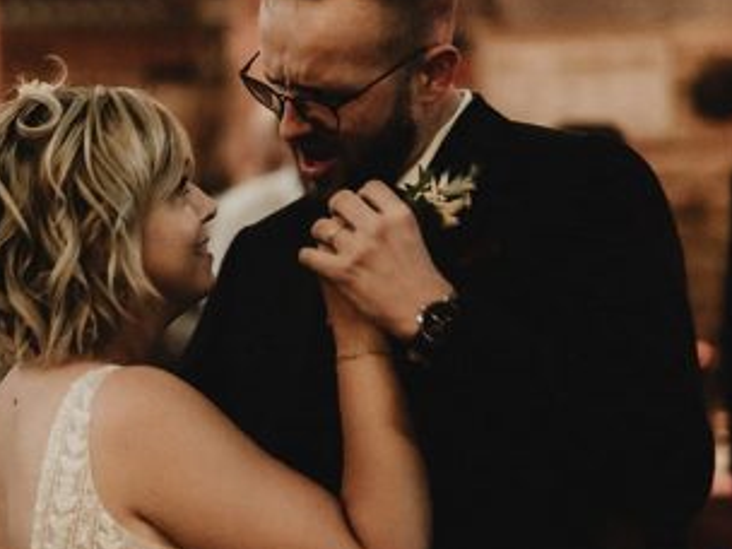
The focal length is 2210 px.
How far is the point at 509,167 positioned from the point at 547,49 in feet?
18.7

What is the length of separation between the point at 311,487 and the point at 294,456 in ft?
0.64

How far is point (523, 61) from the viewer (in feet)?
26.6

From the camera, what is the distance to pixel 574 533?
99.1 inches

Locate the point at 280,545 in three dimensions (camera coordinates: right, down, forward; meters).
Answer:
(-0.09, 0.28, 2.32)

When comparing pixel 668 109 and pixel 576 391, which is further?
pixel 668 109

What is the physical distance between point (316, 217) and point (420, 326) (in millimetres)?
453

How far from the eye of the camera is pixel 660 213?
257 cm

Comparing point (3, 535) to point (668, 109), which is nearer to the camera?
point (3, 535)

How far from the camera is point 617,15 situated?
7.69 meters

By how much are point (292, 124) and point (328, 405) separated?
12.9 inches

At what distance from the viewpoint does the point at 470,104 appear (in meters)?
2.62

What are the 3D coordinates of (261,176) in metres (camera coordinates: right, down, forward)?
(-0.31, -0.29, 6.60)

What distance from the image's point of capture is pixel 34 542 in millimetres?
2429

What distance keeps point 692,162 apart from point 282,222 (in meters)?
6.20

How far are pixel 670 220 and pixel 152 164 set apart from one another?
23.9 inches

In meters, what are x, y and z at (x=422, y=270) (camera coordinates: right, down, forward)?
(0.06, 0.00, 2.29)

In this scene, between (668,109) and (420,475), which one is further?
(668,109)

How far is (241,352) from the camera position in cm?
267

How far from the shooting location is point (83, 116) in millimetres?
2452

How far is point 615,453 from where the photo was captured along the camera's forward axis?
246 centimetres
